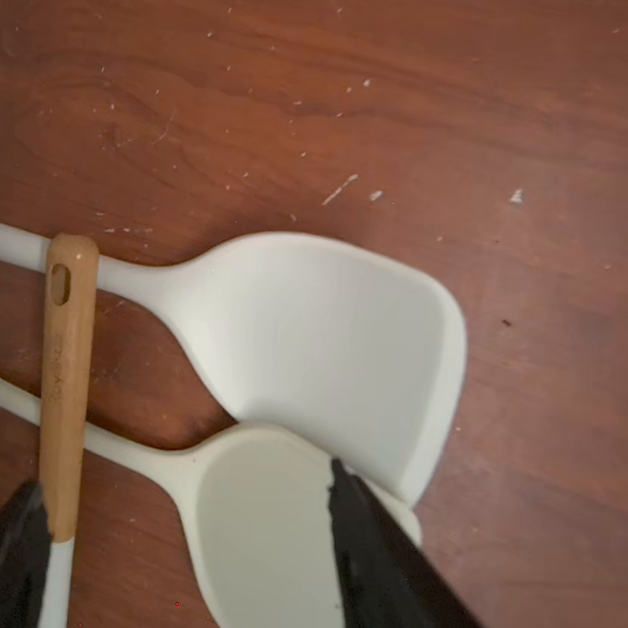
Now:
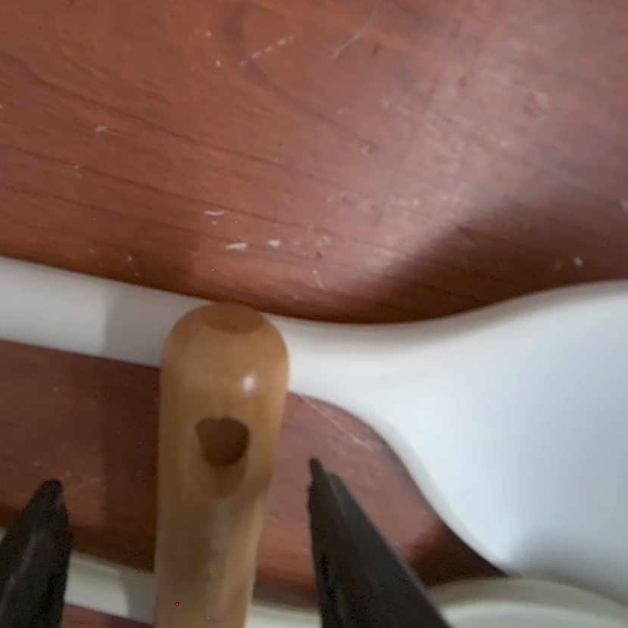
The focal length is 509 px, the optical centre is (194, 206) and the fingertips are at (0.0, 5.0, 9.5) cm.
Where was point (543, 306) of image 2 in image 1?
[230, 245]
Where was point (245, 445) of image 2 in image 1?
[69, 280]
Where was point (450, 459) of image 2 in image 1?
[203, 343]
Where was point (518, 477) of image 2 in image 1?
[234, 351]
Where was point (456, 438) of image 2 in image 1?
[202, 327]
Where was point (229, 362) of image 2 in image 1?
[68, 244]
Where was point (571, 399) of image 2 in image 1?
[252, 304]
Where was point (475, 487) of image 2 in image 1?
[213, 356]
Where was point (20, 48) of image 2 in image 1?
[27, 142]
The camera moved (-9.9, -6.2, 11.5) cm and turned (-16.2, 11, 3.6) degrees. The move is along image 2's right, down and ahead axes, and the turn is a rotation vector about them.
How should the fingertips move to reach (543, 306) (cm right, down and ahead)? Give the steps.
Same point in image 1: (230, 245)
Lens distortion: small
Without the rotation = (230, 245) rotated by (16.2, -11, -3.6) degrees = (129, 100)
Disparity in x = 129 - 543 = -414 px
Pixels from centre = 129 - 194 = -65 px
Depth = (focal length * move right - pixels from centre * move ahead) / disparity = (509 * (-9.9) - (-65) * 11.5) / (-414) = (-5039.1 - (-747.5)) / (-414) = -4291.6 / (-414) = 10.4 cm
Right of the camera ~ 7.2 cm
Down from the camera ~ 1.9 cm
From the fingertips = (right, down, depth) - fingertips = (7.2, 1.9, 10.4) - (0.0, 5.0, 9.5) = (7.2, -3.1, 0.9) cm
Is that point where the fingertips would close? no
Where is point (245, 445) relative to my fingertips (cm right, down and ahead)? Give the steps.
Same point in image 1: (69, 280)
Lens distortion: small
Without the rotation = (69, 280) rotated by (16.2, -11, -3.6) degrees = (-40, 146)
Disparity in y = 146 - 445 = -299 px
Pixels from centre = 146 - 206 = -60 px
Depth = (focal length * move down - pixels from centre * move ahead) / disparity = (509 * (-6.2) - (-60) * 11.5) / (-299) = (-3155.8 - (-690)) / (-299) = -2465.8 / (-299) = 8.2 cm
Right of the camera ~ 0.8 cm
Down from the camera ~ 3.6 cm
From the fingertips = (right, down, depth) - fingertips = (0.8, 3.6, 8.2) - (0.0, 5.0, 9.5) = (0.8, -1.4, -1.3) cm
Is that point where the fingertips would close? no
